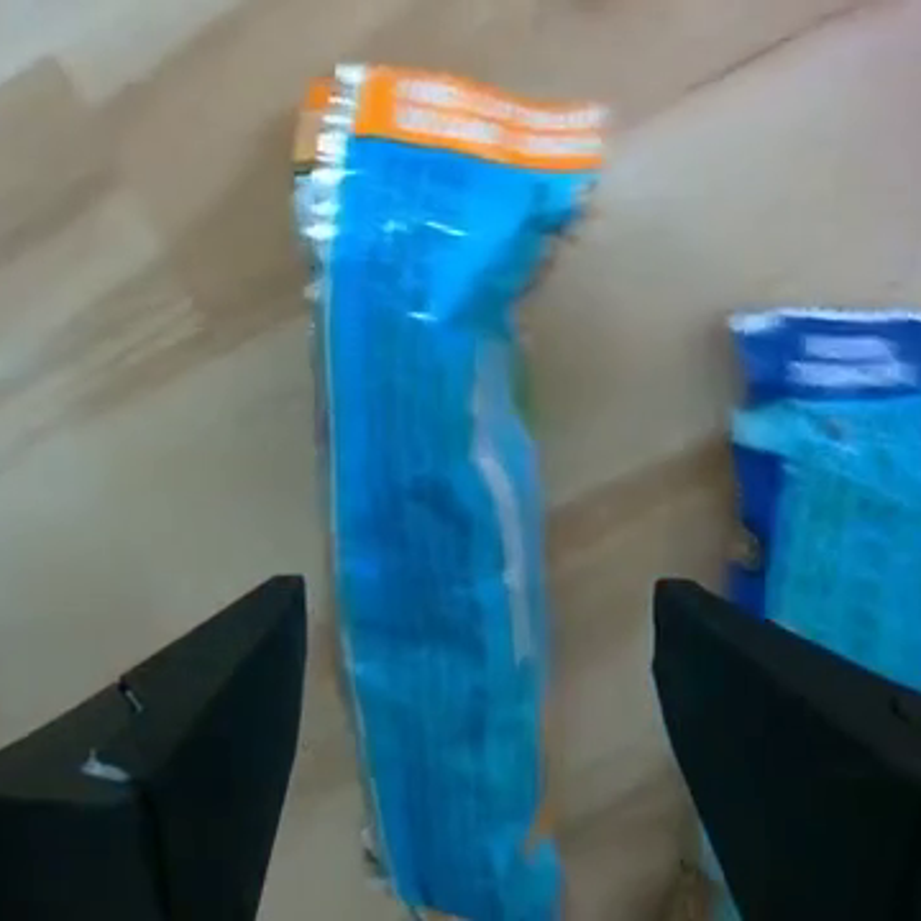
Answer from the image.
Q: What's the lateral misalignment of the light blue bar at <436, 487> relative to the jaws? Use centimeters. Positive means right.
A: -0.6
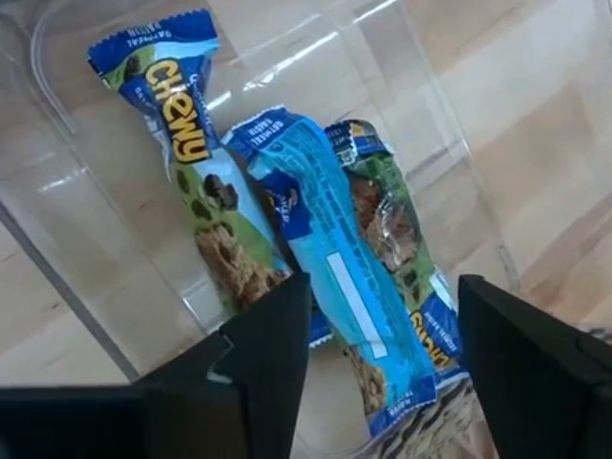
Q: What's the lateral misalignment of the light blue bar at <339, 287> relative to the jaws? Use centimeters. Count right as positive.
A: -1.2
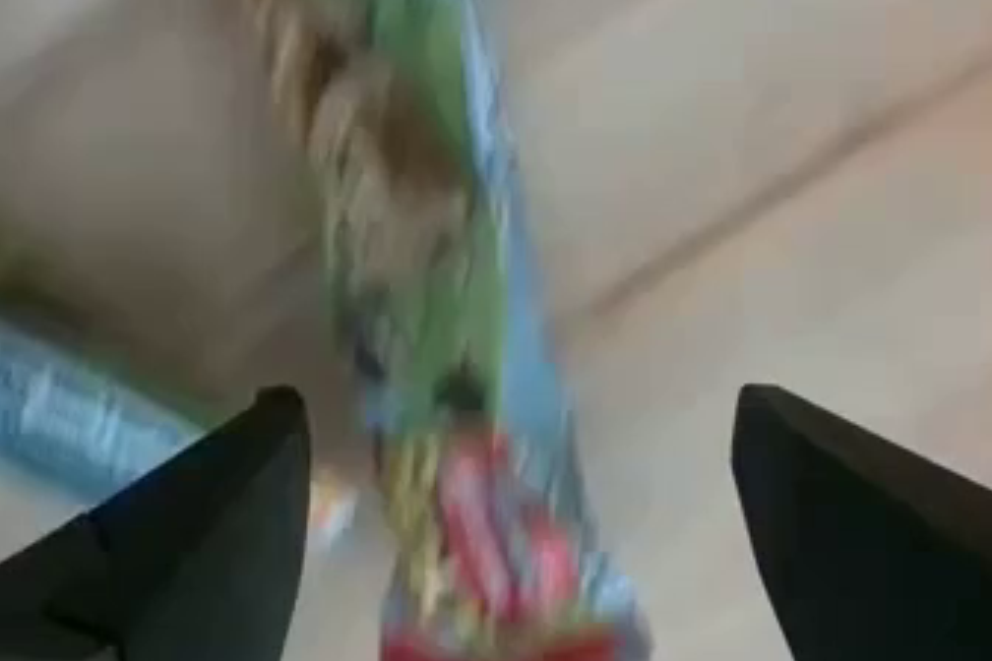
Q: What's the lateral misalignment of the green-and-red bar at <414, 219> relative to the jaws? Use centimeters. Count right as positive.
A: -1.6
